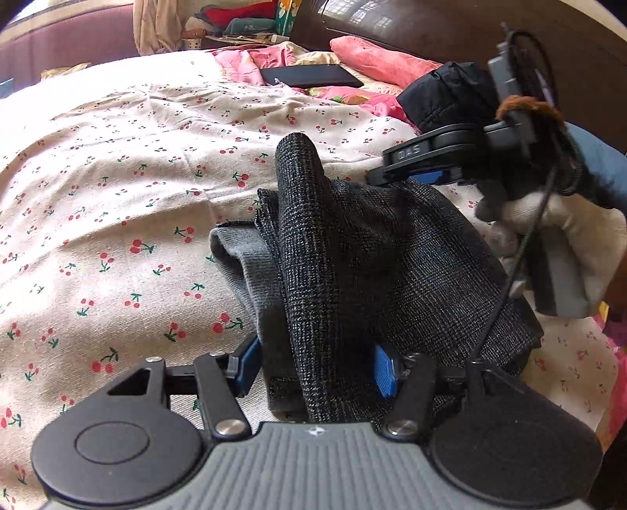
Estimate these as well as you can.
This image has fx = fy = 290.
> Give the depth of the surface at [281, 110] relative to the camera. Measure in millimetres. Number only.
377
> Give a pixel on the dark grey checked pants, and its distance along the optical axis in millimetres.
[364, 258], 175mm
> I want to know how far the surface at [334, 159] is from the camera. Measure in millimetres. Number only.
279
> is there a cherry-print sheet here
Yes.
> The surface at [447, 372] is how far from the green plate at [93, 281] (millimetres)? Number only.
No green plate in this image.
